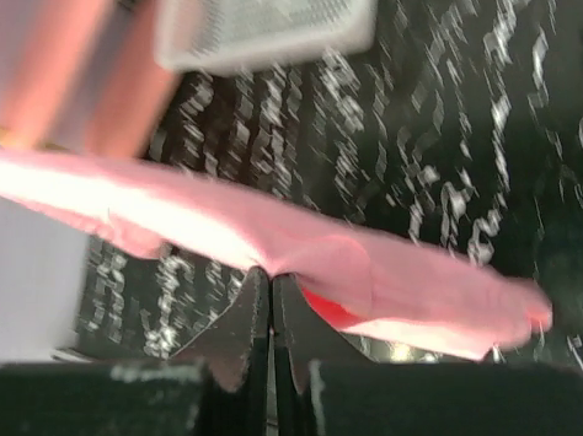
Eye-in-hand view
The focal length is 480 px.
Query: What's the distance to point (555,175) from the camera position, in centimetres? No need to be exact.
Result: It's 50cm away.
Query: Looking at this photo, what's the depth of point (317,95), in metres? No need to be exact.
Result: Maybe 0.68m.
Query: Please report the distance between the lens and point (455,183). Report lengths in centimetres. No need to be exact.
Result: Depth: 55cm.
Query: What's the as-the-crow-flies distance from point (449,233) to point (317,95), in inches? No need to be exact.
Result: approx 11in
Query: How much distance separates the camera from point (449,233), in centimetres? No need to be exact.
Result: The camera is 55cm from point (449,233).
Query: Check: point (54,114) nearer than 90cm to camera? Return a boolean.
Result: True
